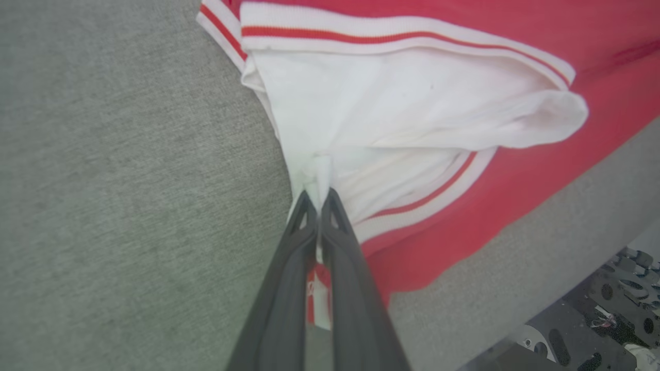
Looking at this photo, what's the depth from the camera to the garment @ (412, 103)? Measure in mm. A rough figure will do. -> 124
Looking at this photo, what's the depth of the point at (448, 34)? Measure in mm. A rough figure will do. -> 126
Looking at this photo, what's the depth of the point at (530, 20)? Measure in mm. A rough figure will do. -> 147
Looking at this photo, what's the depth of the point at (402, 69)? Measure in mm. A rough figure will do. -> 125
